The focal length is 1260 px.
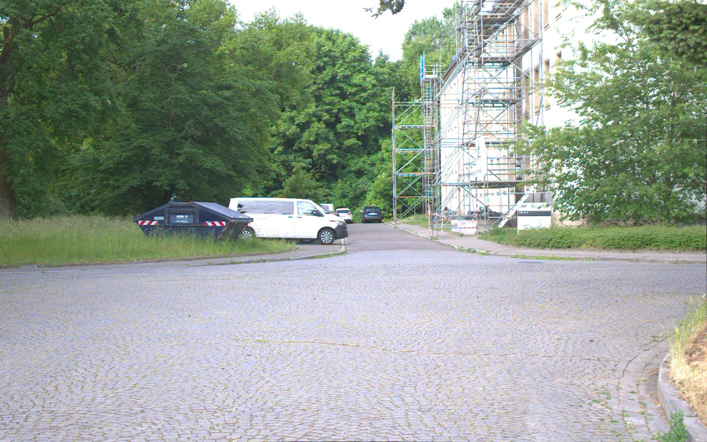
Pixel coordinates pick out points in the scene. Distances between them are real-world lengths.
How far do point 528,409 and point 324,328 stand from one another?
19.8 feet

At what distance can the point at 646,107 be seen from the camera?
42300 mm

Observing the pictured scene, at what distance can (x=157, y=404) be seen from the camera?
9863 mm

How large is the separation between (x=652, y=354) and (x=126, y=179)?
58.8 m

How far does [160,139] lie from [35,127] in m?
14.5

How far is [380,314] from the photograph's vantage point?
677 inches

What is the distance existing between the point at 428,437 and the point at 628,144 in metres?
33.7

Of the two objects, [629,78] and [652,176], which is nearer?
[629,78]

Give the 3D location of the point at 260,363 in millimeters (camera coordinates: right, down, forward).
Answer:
(-862, 1389, 11994)

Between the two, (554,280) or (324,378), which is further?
(554,280)

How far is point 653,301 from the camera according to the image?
19745 mm

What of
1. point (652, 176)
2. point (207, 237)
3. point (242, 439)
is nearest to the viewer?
point (242, 439)

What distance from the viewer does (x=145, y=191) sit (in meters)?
71.0

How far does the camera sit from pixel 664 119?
132 feet

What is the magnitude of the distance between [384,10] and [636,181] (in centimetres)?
2390

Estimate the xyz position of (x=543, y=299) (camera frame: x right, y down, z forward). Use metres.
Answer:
(3.02, 1.29, 19.78)

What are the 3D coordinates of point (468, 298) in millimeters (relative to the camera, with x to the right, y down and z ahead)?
(1862, 1295, 19966)

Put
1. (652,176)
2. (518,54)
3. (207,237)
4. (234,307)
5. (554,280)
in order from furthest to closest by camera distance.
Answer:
(518,54) → (652,176) → (207,237) → (554,280) → (234,307)

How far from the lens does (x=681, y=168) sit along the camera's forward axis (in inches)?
1552

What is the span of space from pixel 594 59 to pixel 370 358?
3271cm

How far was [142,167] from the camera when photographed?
70774mm

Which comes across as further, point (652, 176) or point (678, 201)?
point (652, 176)

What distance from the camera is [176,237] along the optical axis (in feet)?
126
